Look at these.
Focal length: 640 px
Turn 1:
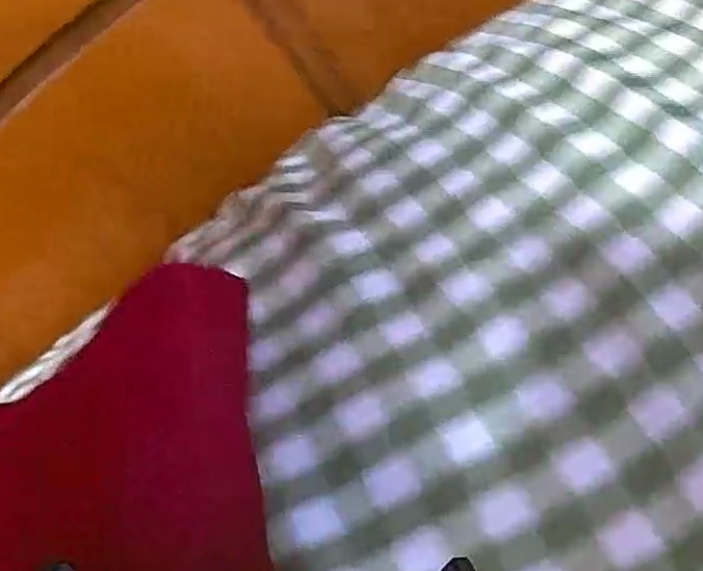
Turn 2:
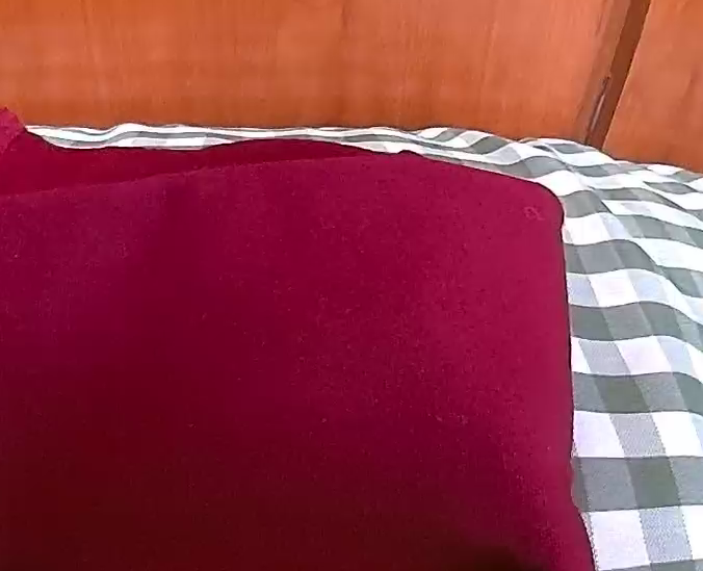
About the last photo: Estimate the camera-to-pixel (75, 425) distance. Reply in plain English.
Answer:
Estimated at 121 mm.
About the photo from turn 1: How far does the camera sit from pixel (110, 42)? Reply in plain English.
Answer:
374 mm from the camera.
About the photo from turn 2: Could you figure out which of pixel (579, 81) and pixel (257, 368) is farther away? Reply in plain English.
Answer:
The more distant is pixel (579, 81).
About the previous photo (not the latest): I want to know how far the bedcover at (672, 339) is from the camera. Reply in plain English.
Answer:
Around 191 mm.
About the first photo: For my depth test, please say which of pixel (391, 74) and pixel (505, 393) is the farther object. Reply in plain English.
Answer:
Pixel (391, 74) is farther.
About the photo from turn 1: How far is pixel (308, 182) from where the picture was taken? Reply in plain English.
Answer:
I'd estimate 352 mm.
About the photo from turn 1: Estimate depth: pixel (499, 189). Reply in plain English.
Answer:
Estimated at 276 mm.
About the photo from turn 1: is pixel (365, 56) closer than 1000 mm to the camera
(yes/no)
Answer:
Yes.
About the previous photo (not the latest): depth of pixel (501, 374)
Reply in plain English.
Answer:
Around 214 mm.
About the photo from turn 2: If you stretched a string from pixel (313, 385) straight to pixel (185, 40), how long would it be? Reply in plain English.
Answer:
My estimate is 243 mm.
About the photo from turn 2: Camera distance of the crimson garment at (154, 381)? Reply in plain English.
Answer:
Roughly 129 mm from the viewpoint.
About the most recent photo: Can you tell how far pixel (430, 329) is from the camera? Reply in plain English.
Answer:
143 mm from the camera.
